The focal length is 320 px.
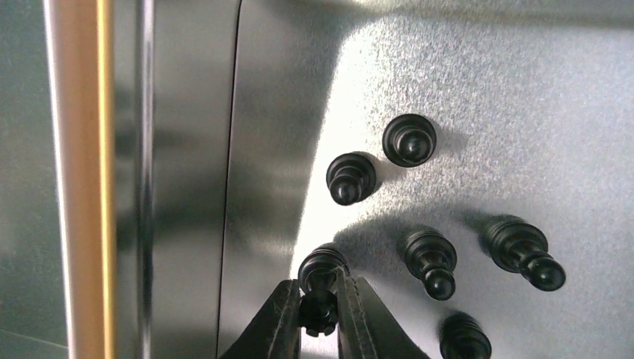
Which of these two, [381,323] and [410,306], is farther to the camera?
[410,306]

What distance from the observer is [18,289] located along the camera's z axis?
14.0cm

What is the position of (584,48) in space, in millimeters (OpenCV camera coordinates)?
(72, -36, 86)

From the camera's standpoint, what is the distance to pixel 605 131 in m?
0.089

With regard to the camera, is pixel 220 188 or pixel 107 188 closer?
pixel 107 188

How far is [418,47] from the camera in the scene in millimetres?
94

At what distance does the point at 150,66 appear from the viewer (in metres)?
0.065

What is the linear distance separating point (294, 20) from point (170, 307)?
0.092m

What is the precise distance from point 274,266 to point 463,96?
8.4cm

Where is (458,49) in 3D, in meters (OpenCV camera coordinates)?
(0.041, -0.038, 0.092)

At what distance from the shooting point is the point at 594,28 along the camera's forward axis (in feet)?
0.279

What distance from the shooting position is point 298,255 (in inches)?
4.50

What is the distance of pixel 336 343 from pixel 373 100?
0.288 feet

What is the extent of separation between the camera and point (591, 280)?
0.319ft

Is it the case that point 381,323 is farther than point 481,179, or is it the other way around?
point 481,179

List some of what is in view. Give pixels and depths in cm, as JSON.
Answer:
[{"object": "shiny tin", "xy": [523, 98], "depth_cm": 9.1}]

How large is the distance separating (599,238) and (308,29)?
0.354 ft

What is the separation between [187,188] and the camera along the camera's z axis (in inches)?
3.46
